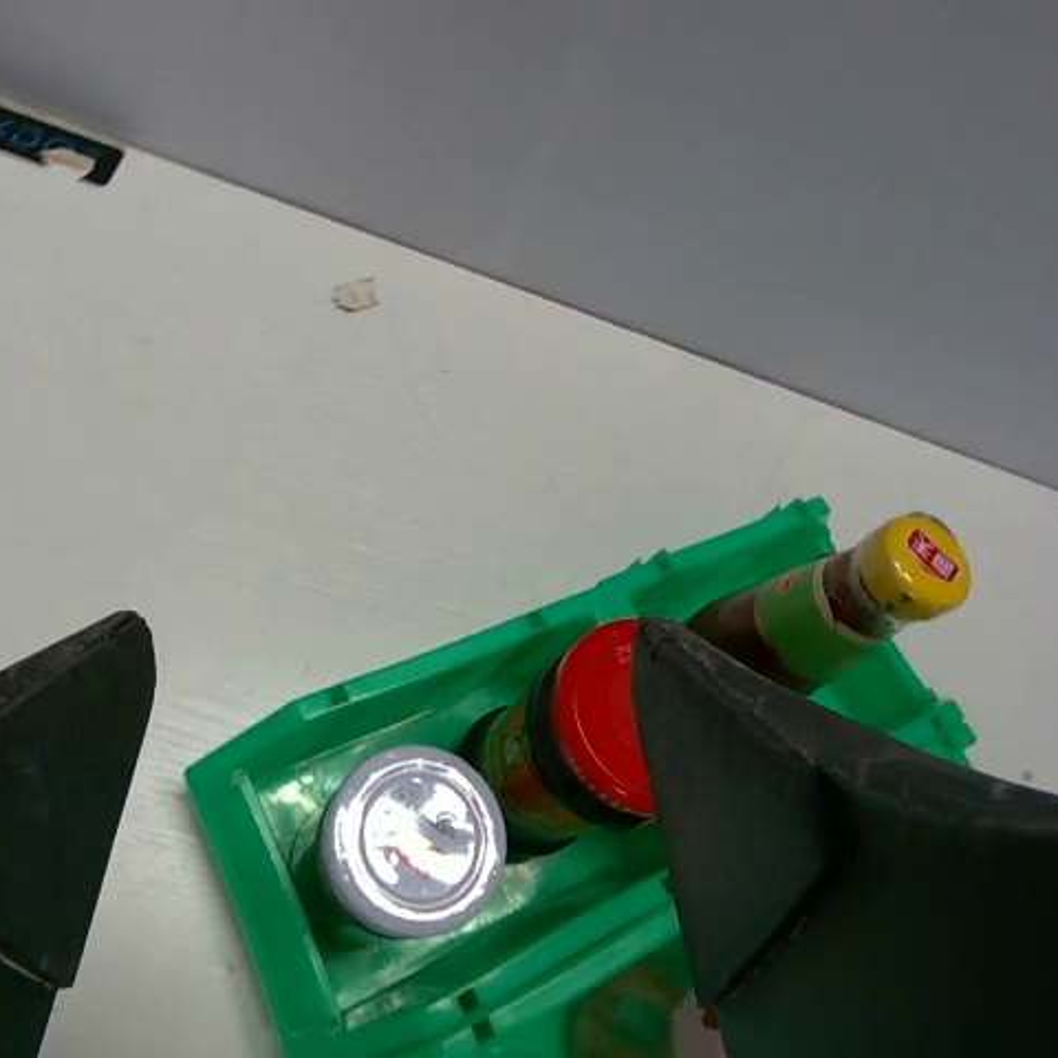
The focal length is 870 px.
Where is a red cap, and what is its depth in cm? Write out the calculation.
Location: (596, 717)
Edge pixels: (593, 631), (606, 800)
Apparent size = √((606 − 593)² + (800 − 631)²) = 169 px
Real size ≈ 5.4 cm
Depth = focal length × real size ÷ apparent size = 870 × 5.4 ÷ 169 = 27.8 cm
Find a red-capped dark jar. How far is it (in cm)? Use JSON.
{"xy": [560, 761], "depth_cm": 27.9}
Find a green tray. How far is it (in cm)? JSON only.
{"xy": [488, 990], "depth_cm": 28.6}
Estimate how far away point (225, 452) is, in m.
0.44
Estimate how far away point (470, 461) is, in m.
0.47
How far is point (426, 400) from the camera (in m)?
0.48
